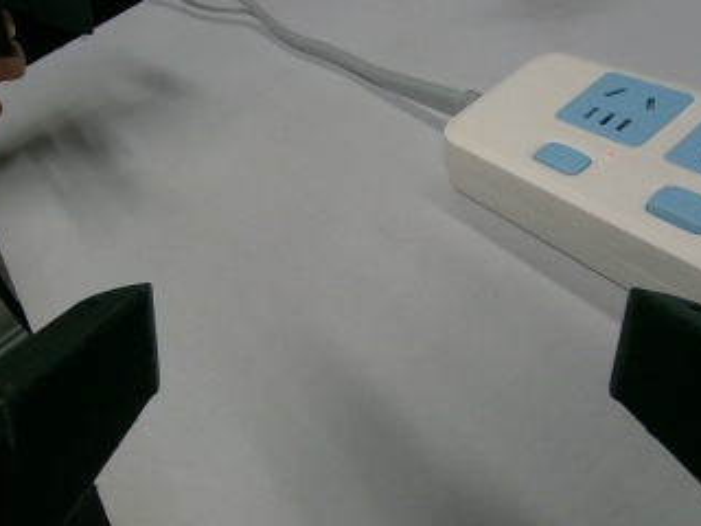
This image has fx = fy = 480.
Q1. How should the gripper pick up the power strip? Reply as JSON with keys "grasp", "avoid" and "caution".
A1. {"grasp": "close the jaws across the long sides of the body", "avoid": ["sockets", "switches", "cable"], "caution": "treat it as live and don't tug on the cord"}

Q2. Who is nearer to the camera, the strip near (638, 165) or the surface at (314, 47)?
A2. the strip near (638, 165)

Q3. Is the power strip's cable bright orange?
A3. No, the cable is grey.

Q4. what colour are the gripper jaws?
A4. Black

